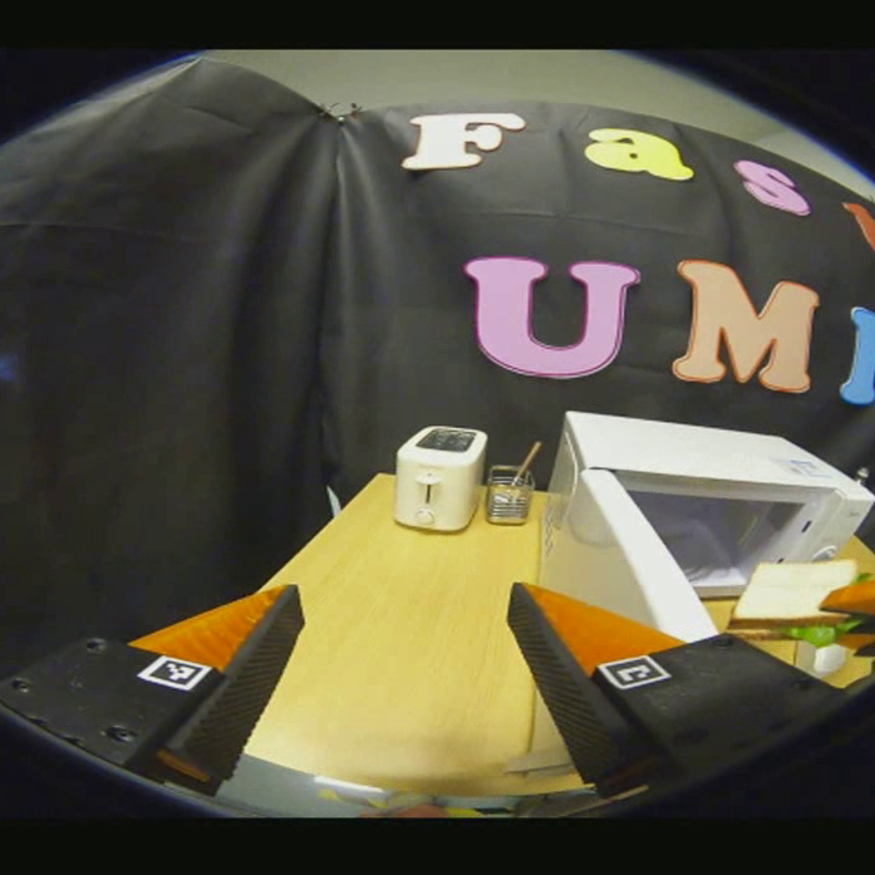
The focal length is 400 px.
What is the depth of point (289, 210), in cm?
63.6
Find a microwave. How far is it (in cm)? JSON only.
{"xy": [712, 488], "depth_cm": 31.2}
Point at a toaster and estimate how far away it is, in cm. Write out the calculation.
Pixel: (438, 457)
Opposite edges: (396, 474), (480, 482)
Apparent size = √((480 - 396)² + (482 - 474)²) = 84 px
Real size ≈ 12.7 cm
Distance = focal length × real size / apparent size = 400 × 12.7 / 84 = 60.5 cm
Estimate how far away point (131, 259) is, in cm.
39.5
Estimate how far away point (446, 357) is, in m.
0.76
